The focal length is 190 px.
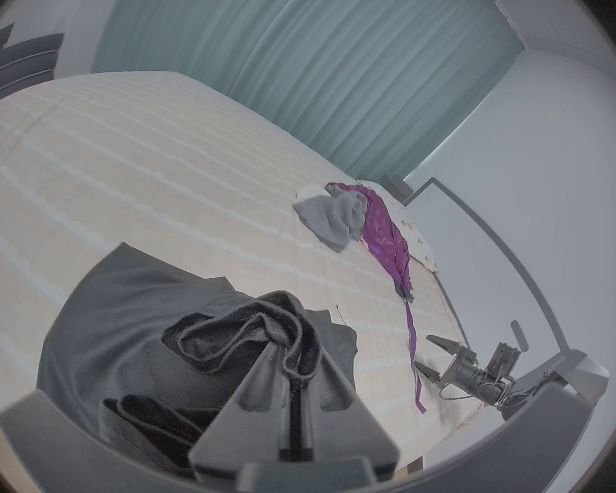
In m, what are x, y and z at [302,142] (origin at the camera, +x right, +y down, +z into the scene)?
(-0.037, -0.877, 1.430)

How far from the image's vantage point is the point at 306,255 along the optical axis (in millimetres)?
365

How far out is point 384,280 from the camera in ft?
1.726

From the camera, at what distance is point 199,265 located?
0.211m

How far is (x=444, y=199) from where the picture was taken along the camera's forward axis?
114.2 centimetres

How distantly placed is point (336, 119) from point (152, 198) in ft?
4.972

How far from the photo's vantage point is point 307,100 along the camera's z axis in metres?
1.199

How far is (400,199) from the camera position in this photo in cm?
147.9

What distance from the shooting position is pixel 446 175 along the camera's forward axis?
1.209 meters

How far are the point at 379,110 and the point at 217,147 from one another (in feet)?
4.653

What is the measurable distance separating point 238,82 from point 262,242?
151.9 cm

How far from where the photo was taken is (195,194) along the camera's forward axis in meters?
0.277

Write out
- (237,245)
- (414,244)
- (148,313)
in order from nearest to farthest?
(148,313) → (237,245) → (414,244)

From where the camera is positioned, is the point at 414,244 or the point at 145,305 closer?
the point at 145,305

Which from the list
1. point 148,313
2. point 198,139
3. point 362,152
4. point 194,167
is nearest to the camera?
point 148,313

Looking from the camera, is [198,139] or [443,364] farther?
[443,364]

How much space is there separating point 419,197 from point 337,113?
0.932 m

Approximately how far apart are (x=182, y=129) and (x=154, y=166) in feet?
0.703

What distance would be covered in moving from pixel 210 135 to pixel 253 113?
0.730 metres

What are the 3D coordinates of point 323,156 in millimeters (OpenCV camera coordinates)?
(144, -791, 1532)

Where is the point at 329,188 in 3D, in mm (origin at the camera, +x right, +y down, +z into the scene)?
(69, -184, 576)

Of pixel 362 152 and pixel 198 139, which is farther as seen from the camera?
pixel 362 152

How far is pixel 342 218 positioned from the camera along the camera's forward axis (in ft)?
1.464
